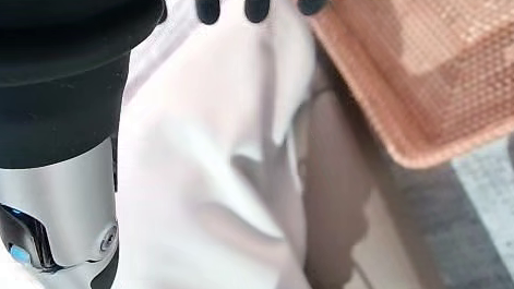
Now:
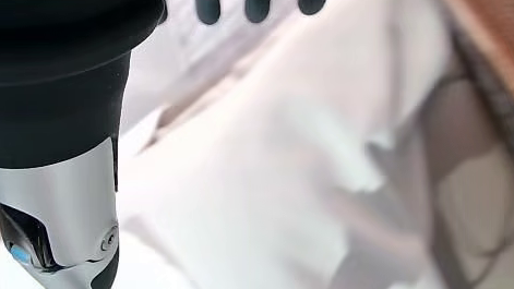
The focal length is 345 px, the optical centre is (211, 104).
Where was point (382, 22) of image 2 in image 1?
[255, 38]
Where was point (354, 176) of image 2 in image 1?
[225, 190]
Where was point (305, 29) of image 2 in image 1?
[187, 45]
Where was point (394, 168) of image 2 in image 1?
[265, 179]
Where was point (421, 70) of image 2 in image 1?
[290, 83]
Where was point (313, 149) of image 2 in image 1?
[187, 166]
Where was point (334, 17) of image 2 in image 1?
[213, 34]
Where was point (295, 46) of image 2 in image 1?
[177, 62]
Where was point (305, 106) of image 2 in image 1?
[179, 122]
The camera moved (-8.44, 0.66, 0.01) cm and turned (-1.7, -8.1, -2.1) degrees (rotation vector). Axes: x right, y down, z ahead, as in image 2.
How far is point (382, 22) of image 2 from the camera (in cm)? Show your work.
Match in image 1: (255, 38)
Lens distortion: small
With the camera's turn undone = (255, 38) rotated by (1.7, 8.1, 2.1) degrees = (309, 28)
Shift in x = 309 − 382 = -73 px
Pixels from centre = 309 − 211 = 98 px
Depth = (focal length × move right − pixels from centre × move ahead) ÷ shift = (345 × (-8.44) − 98 × 0.01) ÷ (-73) = (-2911.8 − 0.98) ÷ (-73) = -2912.78 ÷ (-73) = 39.9 cm
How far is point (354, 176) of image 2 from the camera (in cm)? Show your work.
Match in image 1: (225, 190)
Lens distortion: small
With the camera's turn undone = (225, 190) rotated by (1.7, 8.1, 2.1) degrees = (271, 182)
Shift in x = 271 − 354 = -83 px
Pixels from centre = 271 − 211 = 60 px
Depth = (focal length × move right − pixels from centre × move ahead) ÷ shift = (345 × (-8.44) − 60 × 0.01) ÷ (-83) = (-2911.8 − 0.6) ÷ (-83) = -2912.4 ÷ (-83) = 35.1 cm
